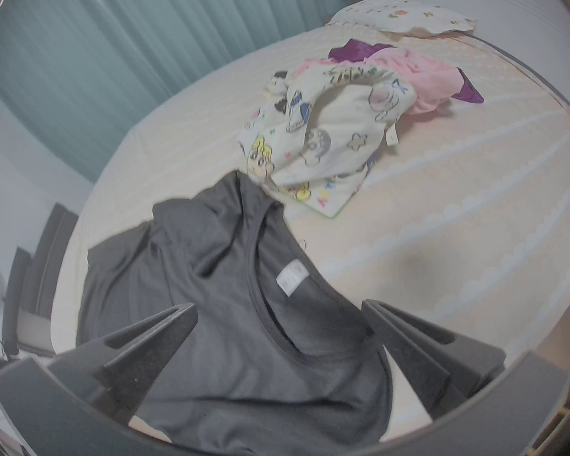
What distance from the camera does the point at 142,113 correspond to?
3.737 ft

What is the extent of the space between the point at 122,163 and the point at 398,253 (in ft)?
3.23

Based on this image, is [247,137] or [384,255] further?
[247,137]

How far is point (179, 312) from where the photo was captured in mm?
74

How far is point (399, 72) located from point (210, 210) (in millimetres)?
311

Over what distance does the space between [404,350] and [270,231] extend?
6.58 inches

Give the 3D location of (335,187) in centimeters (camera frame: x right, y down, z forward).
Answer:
(5.7, -4.4, 19.4)

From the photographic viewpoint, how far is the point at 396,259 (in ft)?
0.51

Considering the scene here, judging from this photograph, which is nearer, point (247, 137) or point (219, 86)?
point (247, 137)

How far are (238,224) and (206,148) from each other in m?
0.25

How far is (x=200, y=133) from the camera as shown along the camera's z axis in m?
0.40

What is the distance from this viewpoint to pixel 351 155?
0.17 meters

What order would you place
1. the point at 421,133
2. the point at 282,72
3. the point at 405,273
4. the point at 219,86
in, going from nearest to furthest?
1. the point at 405,273
2. the point at 421,133
3. the point at 282,72
4. the point at 219,86

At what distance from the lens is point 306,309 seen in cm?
16.0

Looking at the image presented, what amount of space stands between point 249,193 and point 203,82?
3.173ft

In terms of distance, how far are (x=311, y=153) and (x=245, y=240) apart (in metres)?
0.12

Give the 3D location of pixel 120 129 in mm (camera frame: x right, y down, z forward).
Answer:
(-1586, -932, 1176)

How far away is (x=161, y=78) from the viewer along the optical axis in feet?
3.13

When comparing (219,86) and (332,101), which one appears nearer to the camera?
(332,101)

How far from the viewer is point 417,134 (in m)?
0.20

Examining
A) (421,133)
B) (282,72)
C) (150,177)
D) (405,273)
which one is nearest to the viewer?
(405,273)

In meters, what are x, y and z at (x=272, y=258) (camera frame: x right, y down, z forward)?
(-0.013, 0.033, 0.193)

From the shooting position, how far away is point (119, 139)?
125.8 cm
